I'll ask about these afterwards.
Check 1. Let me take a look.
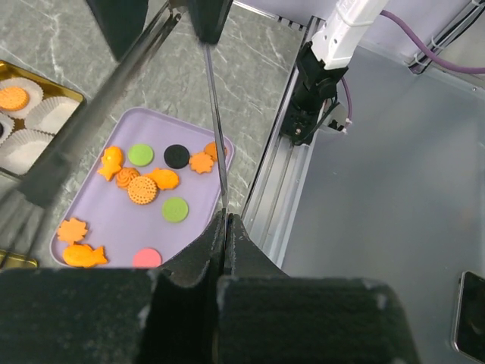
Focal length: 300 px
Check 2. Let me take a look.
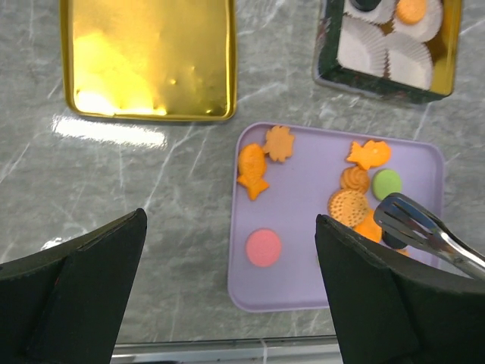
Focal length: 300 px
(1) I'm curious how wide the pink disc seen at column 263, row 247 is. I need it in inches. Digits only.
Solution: 1.7
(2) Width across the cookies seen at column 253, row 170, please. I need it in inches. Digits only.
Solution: 1.3
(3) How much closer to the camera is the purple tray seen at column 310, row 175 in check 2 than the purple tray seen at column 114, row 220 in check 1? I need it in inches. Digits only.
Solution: 4.5
